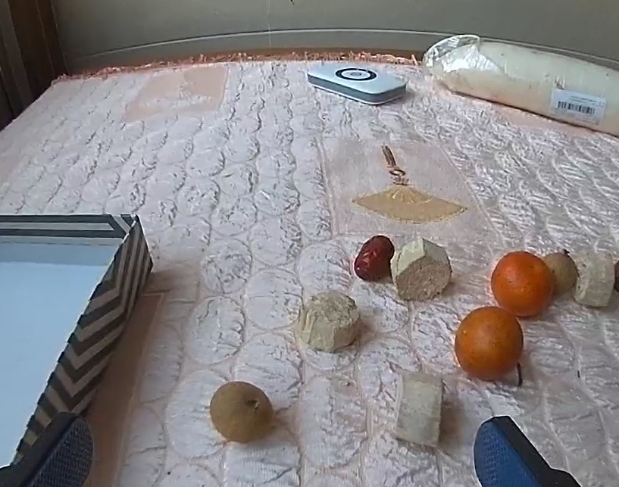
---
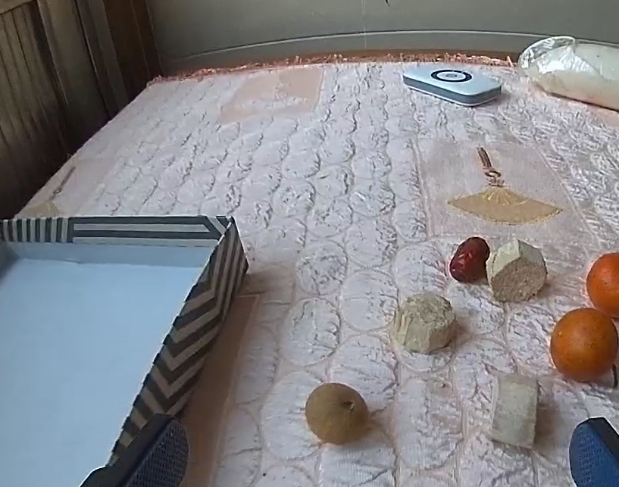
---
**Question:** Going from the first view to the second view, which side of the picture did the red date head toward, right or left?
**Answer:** right

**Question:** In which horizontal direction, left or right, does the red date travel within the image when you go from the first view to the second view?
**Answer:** right

